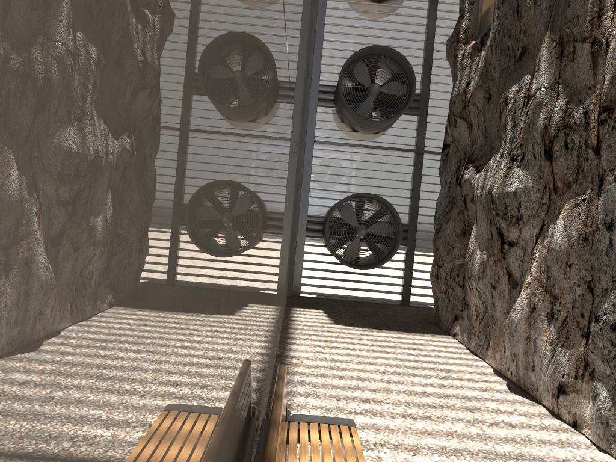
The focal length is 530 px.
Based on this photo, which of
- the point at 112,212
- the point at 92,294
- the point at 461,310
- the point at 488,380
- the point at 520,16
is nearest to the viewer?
the point at 92,294

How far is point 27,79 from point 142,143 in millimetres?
202

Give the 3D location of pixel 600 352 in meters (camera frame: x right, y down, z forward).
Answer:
(2.58, 1.08, 4.72)

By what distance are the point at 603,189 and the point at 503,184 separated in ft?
6.62

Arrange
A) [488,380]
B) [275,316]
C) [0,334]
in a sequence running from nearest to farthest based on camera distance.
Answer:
[0,334]
[275,316]
[488,380]

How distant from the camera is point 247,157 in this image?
1326 millimetres

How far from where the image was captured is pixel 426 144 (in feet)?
41.0

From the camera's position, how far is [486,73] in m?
8.23

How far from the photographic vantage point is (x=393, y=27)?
1246cm

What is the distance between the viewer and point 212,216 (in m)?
0.89

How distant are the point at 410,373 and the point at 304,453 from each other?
3.79 metres

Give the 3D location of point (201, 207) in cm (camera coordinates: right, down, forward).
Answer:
(-16, -3, 78)

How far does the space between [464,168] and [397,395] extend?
473 centimetres

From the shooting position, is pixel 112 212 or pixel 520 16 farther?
pixel 520 16

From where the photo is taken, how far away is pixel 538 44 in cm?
664

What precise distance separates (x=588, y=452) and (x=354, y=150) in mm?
8961

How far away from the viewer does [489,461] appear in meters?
4.06

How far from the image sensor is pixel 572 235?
17.4 feet

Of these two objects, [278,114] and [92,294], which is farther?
[278,114]

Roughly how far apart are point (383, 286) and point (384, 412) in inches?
302

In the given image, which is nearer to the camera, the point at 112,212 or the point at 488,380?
the point at 112,212

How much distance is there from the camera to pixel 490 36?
804cm

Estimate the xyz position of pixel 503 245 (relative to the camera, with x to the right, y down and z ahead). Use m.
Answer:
(2.53, 0.19, 6.89)
